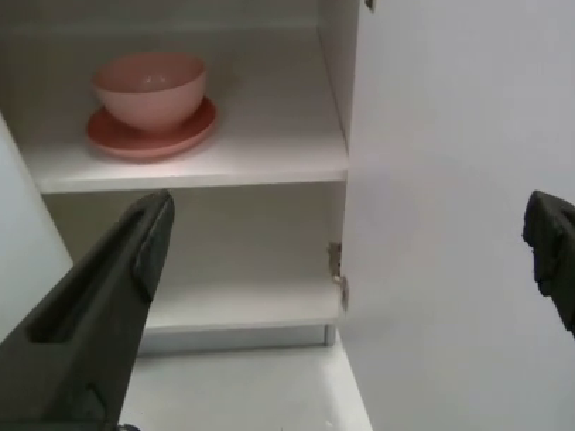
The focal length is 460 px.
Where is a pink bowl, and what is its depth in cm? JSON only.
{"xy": [150, 74], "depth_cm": 63.6}
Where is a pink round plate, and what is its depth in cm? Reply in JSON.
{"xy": [132, 144], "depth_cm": 55.6}
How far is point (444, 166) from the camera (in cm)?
30.0
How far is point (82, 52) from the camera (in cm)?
77.5
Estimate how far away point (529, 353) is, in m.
0.241
